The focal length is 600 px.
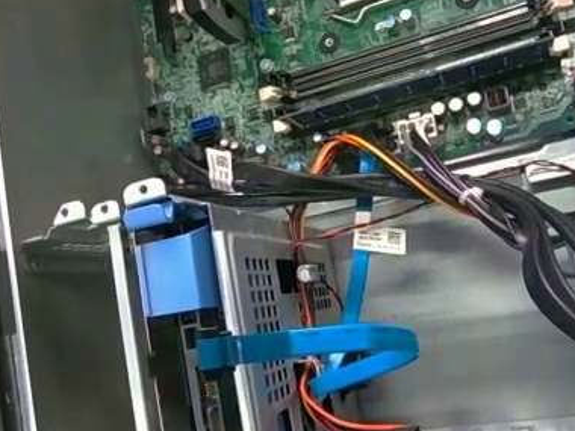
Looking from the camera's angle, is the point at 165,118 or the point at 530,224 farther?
the point at 165,118

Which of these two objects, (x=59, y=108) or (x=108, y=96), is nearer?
(x=59, y=108)

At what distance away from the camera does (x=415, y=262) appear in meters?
0.336

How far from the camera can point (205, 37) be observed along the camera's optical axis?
377 millimetres

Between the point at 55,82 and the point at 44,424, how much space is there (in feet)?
0.513

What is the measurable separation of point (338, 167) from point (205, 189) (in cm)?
7.0

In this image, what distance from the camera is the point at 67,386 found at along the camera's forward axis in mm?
250

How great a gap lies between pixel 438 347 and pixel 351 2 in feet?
0.643

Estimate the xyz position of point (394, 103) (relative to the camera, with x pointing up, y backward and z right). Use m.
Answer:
(0.058, -0.318, 0.055)

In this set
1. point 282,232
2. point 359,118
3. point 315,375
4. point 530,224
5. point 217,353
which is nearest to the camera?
point 217,353

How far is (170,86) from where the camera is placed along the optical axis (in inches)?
15.03

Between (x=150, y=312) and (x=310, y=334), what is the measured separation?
0.229ft

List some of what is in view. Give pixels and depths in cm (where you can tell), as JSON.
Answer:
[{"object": "drive cage", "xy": [133, 386], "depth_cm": 21.2}, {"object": "looped blue data cable", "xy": [312, 348]}, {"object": "disk", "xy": [179, 274], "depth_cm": 20.8}]

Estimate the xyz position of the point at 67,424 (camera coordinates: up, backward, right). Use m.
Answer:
(-0.087, -0.241, -0.092)

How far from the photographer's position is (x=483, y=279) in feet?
1.059

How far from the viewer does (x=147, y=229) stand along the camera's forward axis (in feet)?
0.708

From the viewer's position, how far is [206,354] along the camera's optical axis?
0.499ft

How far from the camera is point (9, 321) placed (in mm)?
218
